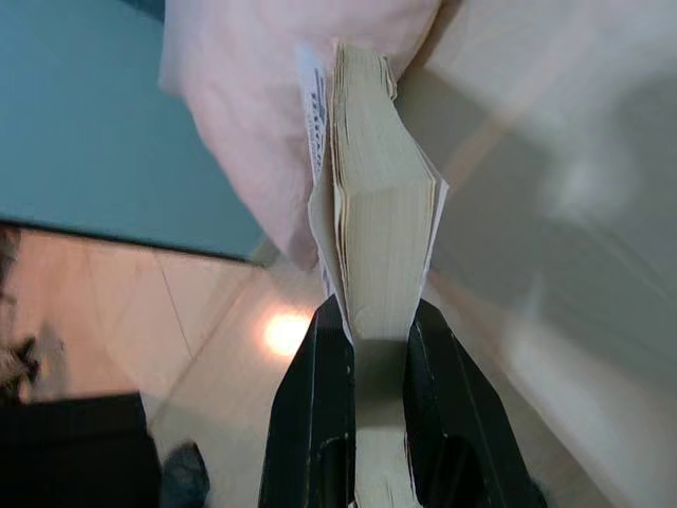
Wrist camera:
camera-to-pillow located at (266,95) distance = 0.291m.
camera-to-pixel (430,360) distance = 0.075m.
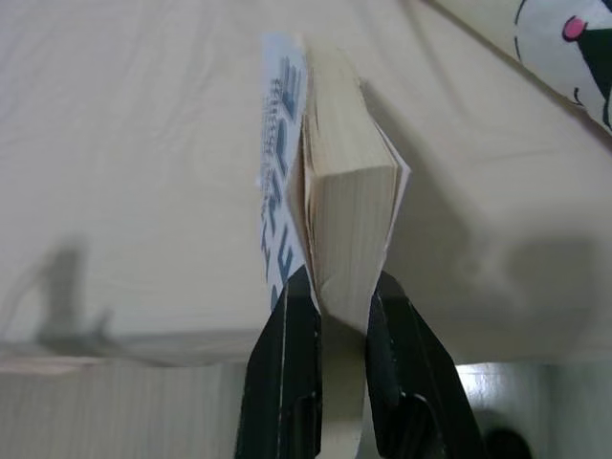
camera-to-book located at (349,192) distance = 0.076m.
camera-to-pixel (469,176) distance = 0.218m.
